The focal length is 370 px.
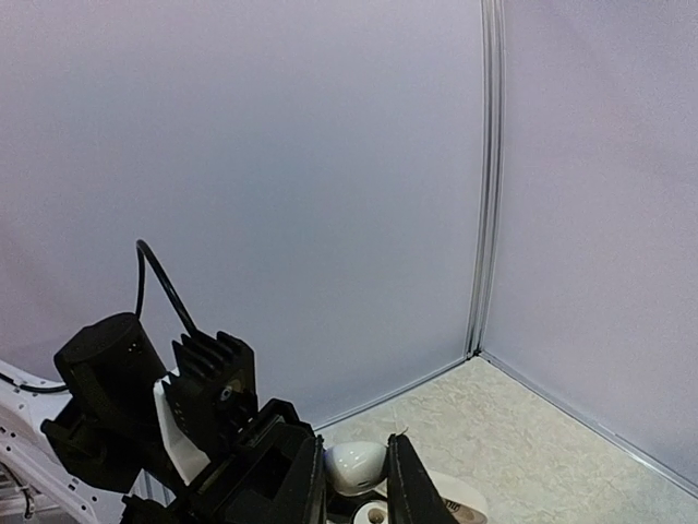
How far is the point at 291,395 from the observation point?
650 millimetres

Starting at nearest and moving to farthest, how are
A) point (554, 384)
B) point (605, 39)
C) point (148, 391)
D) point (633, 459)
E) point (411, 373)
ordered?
point (148, 391) < point (605, 39) < point (633, 459) < point (554, 384) < point (411, 373)

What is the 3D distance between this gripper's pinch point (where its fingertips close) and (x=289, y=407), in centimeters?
12.3

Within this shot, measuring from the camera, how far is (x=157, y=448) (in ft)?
0.65

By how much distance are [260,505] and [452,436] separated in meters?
0.56

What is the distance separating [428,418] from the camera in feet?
2.15

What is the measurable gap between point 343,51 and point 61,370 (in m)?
0.53

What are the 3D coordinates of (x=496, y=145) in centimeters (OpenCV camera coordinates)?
(29.4, -23.1, 68.7)

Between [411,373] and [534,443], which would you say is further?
[411,373]

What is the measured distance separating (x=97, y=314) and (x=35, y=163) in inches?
8.89

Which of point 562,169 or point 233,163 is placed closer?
point 233,163

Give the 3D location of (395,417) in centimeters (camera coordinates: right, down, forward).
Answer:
(8.5, 30.0, 66.6)

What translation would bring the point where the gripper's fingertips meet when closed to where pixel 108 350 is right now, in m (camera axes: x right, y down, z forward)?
(-0.139, -0.001, 0.083)

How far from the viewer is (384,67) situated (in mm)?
540

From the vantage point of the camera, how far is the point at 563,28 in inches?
19.14

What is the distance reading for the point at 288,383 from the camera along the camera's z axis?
2.093 feet

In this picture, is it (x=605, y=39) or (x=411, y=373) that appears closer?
(x=605, y=39)

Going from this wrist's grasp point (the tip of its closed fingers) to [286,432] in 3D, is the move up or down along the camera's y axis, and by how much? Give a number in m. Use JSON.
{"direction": "down", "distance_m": 0.037}

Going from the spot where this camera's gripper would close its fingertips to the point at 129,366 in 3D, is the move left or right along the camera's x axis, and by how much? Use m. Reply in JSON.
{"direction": "left", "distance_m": 0.131}

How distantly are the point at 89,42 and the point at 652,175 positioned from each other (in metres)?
0.81

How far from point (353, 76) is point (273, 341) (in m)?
0.44

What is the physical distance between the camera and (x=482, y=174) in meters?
0.72

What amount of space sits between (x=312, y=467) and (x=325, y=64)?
535 millimetres

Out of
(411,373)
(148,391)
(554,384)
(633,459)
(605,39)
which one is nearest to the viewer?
(148,391)

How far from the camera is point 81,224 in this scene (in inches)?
15.59

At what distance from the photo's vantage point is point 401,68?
55.5cm

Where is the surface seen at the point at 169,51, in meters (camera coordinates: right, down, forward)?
(-0.231, -0.266, 0.386)
